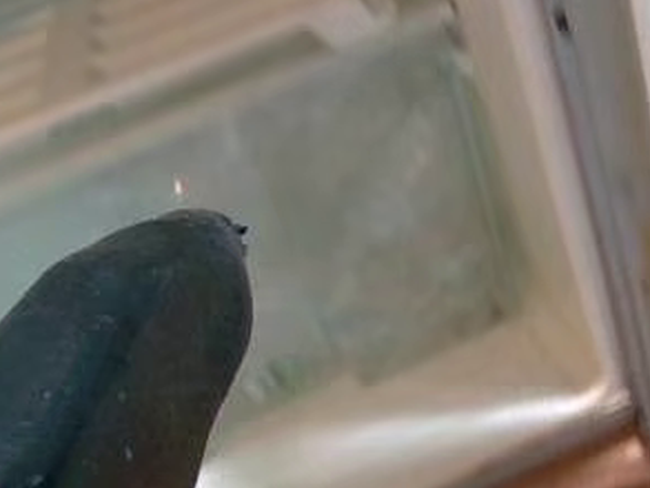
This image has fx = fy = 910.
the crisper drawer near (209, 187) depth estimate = 47.3 cm.
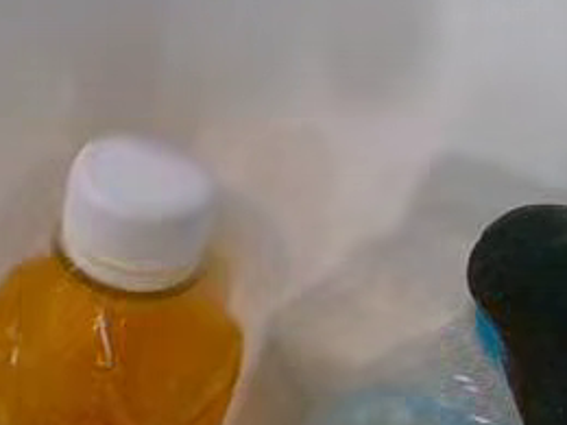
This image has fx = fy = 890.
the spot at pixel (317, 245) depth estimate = 19.1 cm.
